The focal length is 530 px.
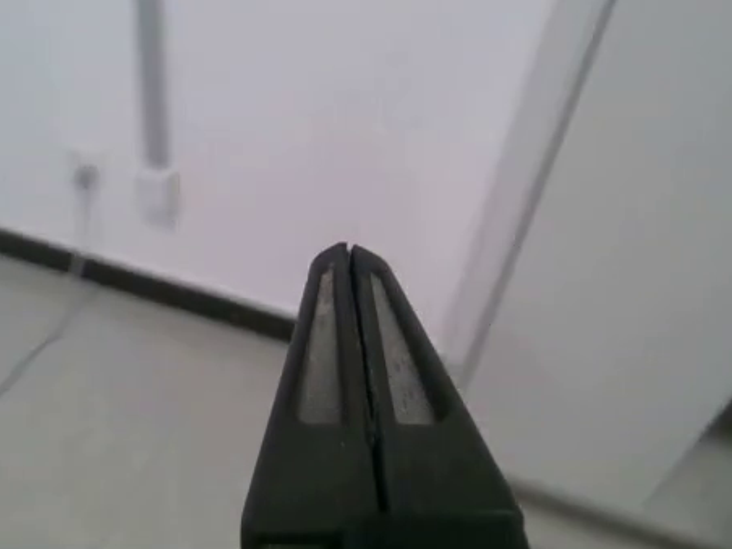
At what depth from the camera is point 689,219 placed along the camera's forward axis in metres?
0.43

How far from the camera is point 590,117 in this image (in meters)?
0.40

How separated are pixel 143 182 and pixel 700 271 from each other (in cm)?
69.8

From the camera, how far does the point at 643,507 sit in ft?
2.02

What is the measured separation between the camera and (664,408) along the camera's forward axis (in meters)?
0.53

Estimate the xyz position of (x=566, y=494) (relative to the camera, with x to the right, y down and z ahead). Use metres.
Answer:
(0.262, 0.293, 0.728)

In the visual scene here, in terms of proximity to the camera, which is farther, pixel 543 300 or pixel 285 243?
pixel 285 243

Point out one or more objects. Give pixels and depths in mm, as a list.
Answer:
- grey plastic wall conduit [149,68]: 694 mm

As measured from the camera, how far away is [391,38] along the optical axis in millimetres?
631

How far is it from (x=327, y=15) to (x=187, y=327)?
1.765ft

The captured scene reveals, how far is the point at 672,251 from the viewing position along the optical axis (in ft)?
1.46

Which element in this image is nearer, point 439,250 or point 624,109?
point 624,109

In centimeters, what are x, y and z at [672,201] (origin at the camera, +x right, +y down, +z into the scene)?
(22.7, -5.4, 42.4)

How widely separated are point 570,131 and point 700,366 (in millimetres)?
253

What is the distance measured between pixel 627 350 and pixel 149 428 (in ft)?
1.99

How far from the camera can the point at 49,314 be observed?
2.809 ft

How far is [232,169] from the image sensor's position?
29.92 inches

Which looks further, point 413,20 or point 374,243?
point 374,243
